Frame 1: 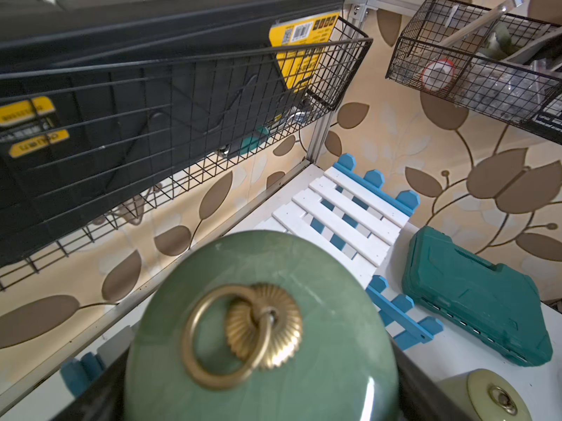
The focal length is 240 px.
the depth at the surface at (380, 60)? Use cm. 60.9
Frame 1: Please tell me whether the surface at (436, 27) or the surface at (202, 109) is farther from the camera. surface at (436, 27)
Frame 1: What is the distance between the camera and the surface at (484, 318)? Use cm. 47.1
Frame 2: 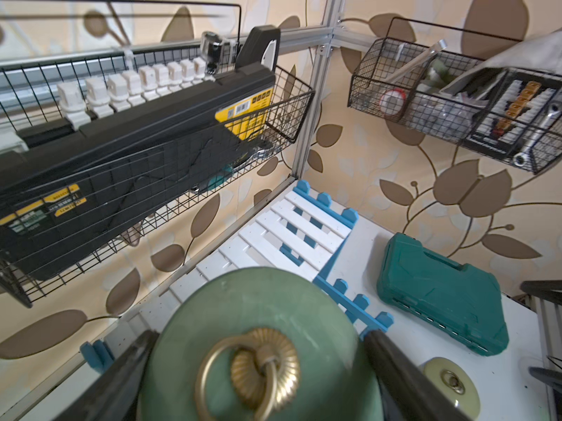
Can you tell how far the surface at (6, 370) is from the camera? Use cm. 31.2
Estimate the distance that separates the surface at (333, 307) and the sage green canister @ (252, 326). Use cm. 3.2
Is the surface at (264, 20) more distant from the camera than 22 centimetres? Yes.
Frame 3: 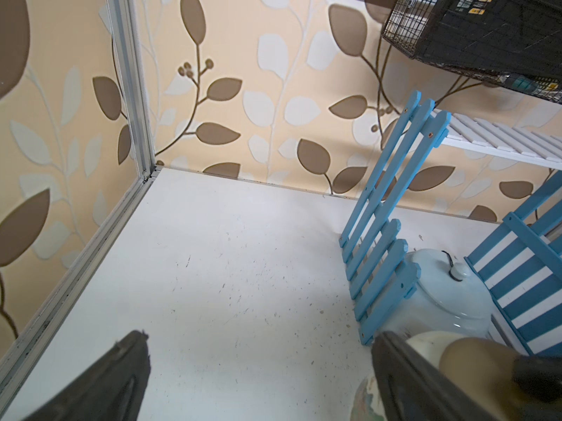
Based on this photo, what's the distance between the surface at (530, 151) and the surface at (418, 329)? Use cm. 24.2
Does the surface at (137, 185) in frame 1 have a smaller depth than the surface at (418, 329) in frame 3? Yes.
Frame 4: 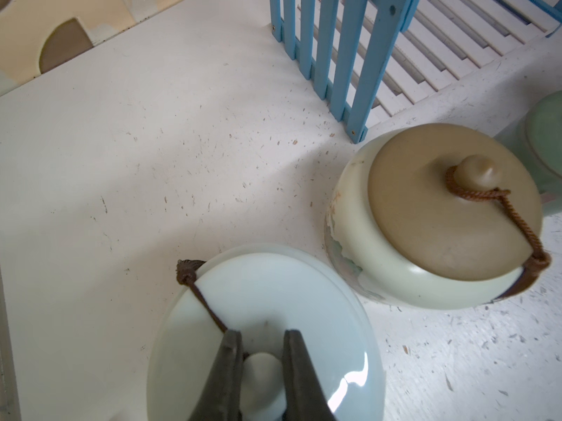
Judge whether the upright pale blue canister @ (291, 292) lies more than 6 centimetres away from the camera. Yes.
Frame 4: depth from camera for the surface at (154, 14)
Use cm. 39.2
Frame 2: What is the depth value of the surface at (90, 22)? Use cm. 23.1
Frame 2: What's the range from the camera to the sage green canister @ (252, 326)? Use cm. 7.9
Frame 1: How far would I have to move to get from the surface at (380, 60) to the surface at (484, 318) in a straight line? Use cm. 57.3
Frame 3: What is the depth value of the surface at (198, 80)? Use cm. 49.6
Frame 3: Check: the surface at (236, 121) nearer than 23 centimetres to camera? No.
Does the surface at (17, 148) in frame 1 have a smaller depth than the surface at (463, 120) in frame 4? Yes.
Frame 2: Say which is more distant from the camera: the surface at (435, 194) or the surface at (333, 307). surface at (435, 194)
